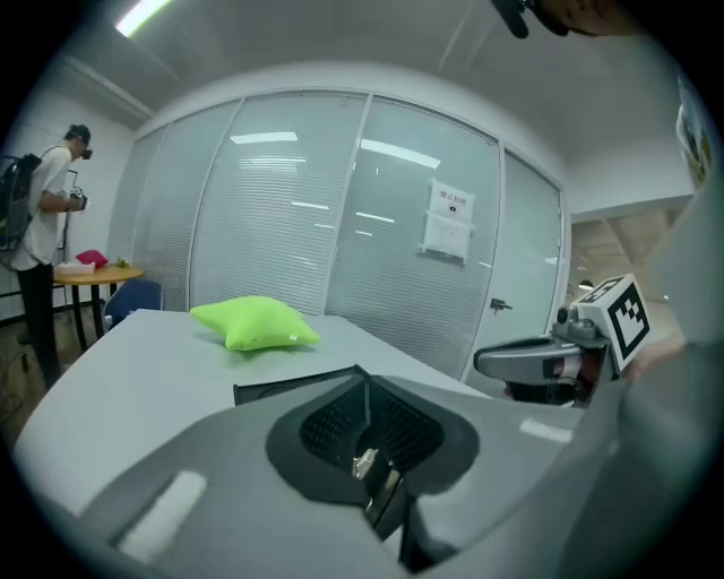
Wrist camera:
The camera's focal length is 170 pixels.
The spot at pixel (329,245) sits 95.3cm from the camera.
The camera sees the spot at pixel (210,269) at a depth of 93.1cm.
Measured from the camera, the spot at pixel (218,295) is 95.5cm away.
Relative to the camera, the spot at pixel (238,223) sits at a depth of 90.8cm.
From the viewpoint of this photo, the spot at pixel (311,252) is 95.4cm away.
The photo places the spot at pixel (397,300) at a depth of 101.3cm.
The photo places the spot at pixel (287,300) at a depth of 98.0cm.
